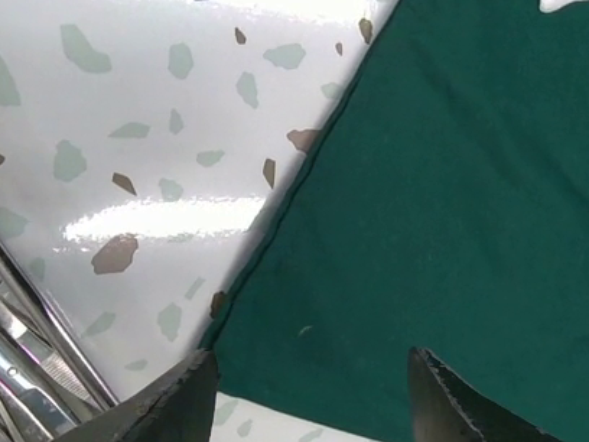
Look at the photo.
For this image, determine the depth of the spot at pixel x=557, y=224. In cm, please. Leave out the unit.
31.8
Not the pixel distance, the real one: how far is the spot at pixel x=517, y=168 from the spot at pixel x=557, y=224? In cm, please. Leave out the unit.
5.5
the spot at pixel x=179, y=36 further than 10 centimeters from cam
Yes
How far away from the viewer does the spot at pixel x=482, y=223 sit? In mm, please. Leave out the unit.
292
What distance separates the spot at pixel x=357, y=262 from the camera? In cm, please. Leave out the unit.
26.4
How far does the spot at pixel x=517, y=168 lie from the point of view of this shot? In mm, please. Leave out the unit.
290
